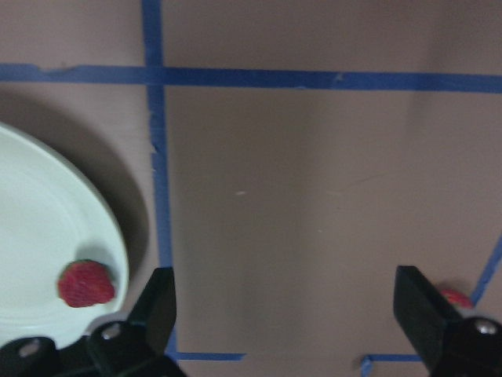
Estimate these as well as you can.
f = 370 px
1. To withdraw sideways from the strawberry located at (84,284), should the gripper move to the left or to the right?
right
2. so is the plate located at (56,220) within 11 inches of the fingertips in a straight line or what? Yes or no?
yes
3. For the gripper to move toward the strawberry located at (84,284), is the correct image-space direction up or down?
down
4. Say the robot moves its gripper 6 inches forward in the direction it's pointing. Would the fingertips end up past where they'd be level with the strawberry located at (84,284)? Yes or no?
yes
